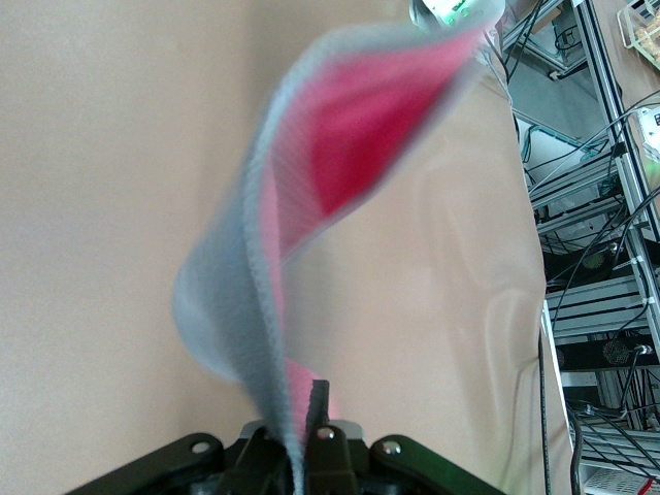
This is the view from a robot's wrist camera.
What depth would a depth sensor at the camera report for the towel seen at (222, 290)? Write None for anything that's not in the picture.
0.149 m
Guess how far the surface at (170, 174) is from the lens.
0.437 m
